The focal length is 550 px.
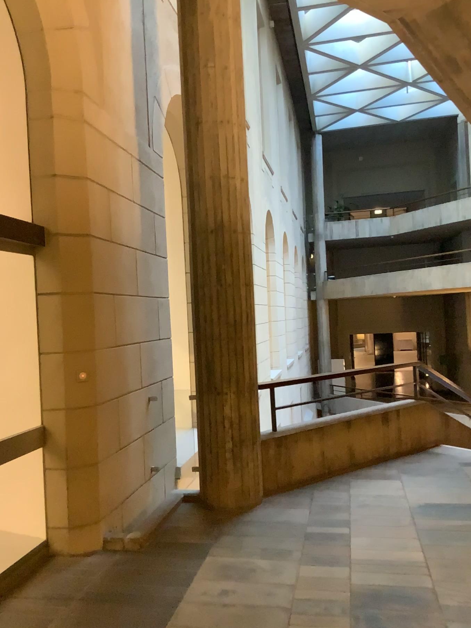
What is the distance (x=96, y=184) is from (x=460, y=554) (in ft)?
11.2

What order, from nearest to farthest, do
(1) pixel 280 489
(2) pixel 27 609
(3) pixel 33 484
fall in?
(2) pixel 27 609 → (3) pixel 33 484 → (1) pixel 280 489

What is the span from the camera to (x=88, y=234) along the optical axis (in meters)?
3.77

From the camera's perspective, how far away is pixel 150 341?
4703mm

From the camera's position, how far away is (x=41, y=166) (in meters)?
3.68

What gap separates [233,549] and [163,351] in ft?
6.10

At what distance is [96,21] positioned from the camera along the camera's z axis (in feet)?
12.8

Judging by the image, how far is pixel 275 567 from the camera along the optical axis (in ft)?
10.9

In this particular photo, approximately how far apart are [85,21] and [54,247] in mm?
1546

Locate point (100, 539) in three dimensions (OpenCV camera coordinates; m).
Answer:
(-0.91, 1.52, 3.74)

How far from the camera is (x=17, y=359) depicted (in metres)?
3.88

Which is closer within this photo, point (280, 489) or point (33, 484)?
point (33, 484)

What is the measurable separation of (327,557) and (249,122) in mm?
3388

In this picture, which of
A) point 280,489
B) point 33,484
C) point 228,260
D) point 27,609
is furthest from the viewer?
point 280,489

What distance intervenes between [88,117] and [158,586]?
3.03m

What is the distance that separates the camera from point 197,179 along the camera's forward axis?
4.38 meters

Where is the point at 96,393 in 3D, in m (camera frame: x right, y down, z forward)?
(-0.95, 0.54, 3.77)

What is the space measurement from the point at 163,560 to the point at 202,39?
3.84 m

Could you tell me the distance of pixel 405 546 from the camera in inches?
140

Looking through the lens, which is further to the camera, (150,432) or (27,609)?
(150,432)

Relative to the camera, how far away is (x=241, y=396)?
14.5ft

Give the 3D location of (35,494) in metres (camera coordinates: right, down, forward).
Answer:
(-1.34, 1.22, 3.74)

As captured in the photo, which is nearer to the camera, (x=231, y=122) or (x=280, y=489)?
(x=231, y=122)
